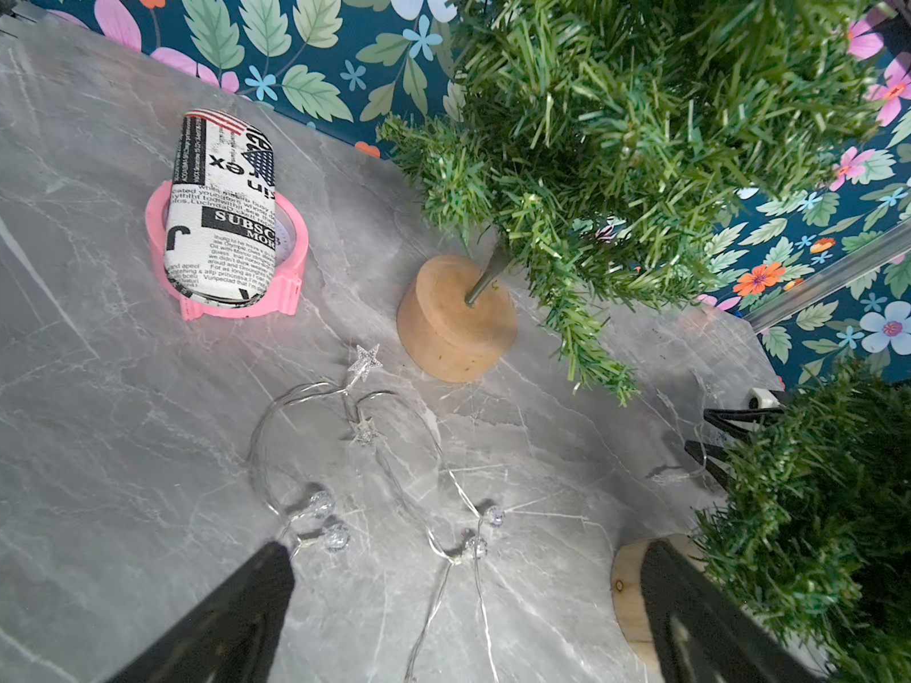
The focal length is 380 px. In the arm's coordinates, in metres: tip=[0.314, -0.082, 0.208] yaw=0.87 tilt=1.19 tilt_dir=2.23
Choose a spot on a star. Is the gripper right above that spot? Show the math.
Star: pixel (365, 363)
Spot straight below the gripper: (320, 622)
Gap right in the picture ≈ -0.006 m (measured in the arm's xy plane; from this camera angle, the point appears right of the landing spot)
Gap up in the picture ≈ 0.172 m
Picture right, in the arm's axes = (cos(yaw), sin(yaw)) = (cos(0.87), sin(0.87)) = (0.645, 0.764)
Picture up, in the arm's axes = (-sin(yaw), cos(yaw)) = (-0.764, 0.645)
Move = gap right × picture right + gap up × picture up = -0.006 × (0.645, 0.764) + 0.172 × (-0.764, 0.645) = (-0.135, 0.106) m
Target = tip + move = (0.314, -0.082) + (-0.135, 0.106) = (0.179, 0.024) m
Length of the move = √((-0.135)² + 0.106²) = 0.172 m
Lined up (within 0.02 m)? 0.172 ≥ 0.02, so no
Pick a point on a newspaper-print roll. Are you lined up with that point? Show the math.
Newspaper-print roll: pixel (221, 219)
Spot straight below the gripper: (320, 622)
Gap right in the picture ≈ -0.124 m
Gap up in the picture ≈ 0.190 m
Picture right, in the arm's axes = (cos(yaw), sin(yaw)) = (cos(0.87), sin(0.87)) = (0.645, 0.764)
Picture up, in the arm's axes = (-sin(yaw), cos(yaw)) = (-0.764, 0.645)
Move = gap right × picture right + gap up × picture up = -0.124 × (0.645, 0.764) + 0.190 × (-0.764, 0.645) = (-0.225, 0.028) m
Target = tip + move = (0.314, -0.082) + (-0.225, 0.028) = (0.089, -0.054) m
Length of the move = √((-0.225)² + 0.028²) = 0.227 m
Lined up (within 0.02 m)? 0.227 ≥ 0.02, so no
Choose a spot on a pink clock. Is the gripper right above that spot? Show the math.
Pink clock: pixel (293, 243)
Spot straight below the gripper: (320, 622)
Gap right in the picture ≈ -0.087 m
Gap up in the picture ≈ 0.233 m
Picture right, in the arm's axes = (cos(yaw), sin(yaw)) = (cos(0.87), sin(0.87)) = (0.645, 0.764)
Picture up, in the arm's axes = (-sin(yaw), cos(yaw)) = (-0.764, 0.645)
Move = gap right × picture right + gap up × picture up = -0.087 × (0.645, 0.764) + 0.233 × (-0.764, 0.645) = (-0.234, 0.084) m
Target = tip + move = (0.314, -0.082) + (-0.234, 0.084) = (0.080, 0.002) m
Length of the move = √((-0.234)² + 0.084²) = 0.249 m
Lined up (within 0.02 m)? 0.249 ≥ 0.02, so no
